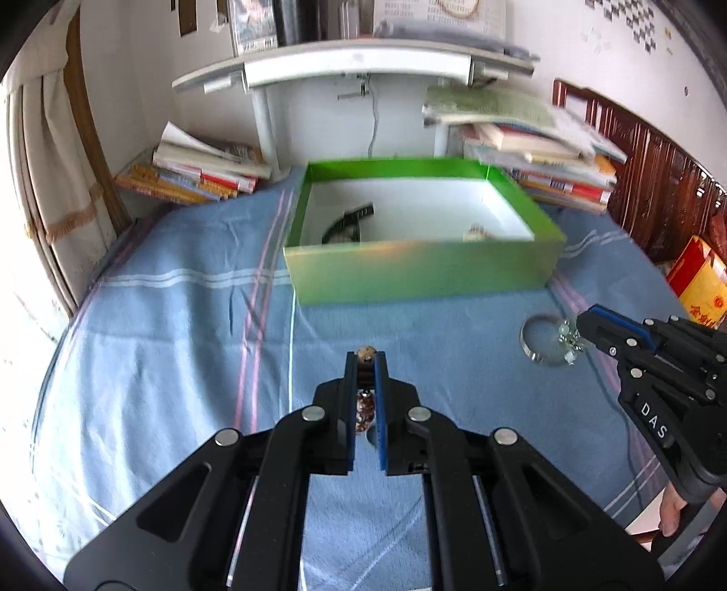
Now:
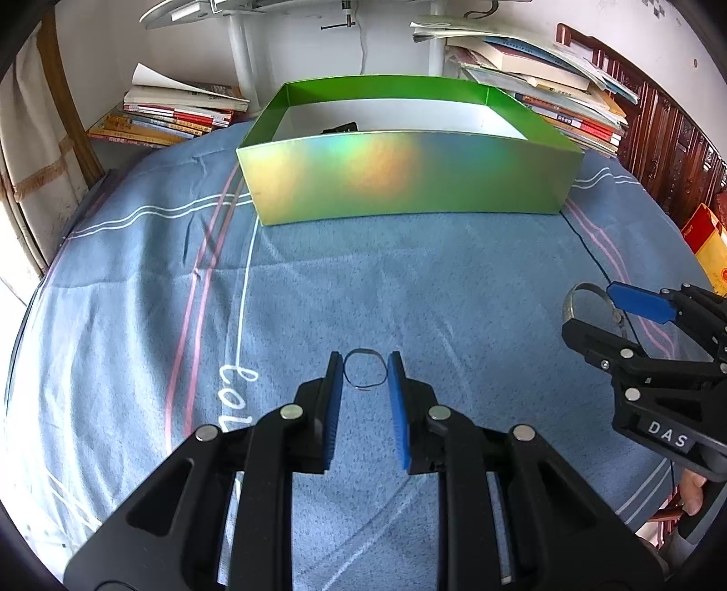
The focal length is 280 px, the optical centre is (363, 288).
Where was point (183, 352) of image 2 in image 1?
[242, 412]
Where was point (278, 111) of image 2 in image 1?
[305, 196]
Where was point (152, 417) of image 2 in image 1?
hidden
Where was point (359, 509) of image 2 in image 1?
[385, 521]
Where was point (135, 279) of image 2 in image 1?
[185, 343]
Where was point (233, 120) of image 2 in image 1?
[257, 186]
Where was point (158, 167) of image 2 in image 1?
[187, 226]
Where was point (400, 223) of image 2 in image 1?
[412, 308]
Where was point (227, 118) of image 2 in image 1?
[251, 184]
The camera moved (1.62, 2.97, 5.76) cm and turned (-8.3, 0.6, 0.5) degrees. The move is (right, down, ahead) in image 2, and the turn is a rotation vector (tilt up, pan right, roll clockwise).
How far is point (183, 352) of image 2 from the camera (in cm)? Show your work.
In image 1: (242, 412)
Lens distortion: too large to triangulate
Estimated depth: about 15.0 cm
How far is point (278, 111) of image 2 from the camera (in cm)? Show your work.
In image 1: (305, 196)
Lens distortion: too large to triangulate
Estimated depth: about 24.7 cm
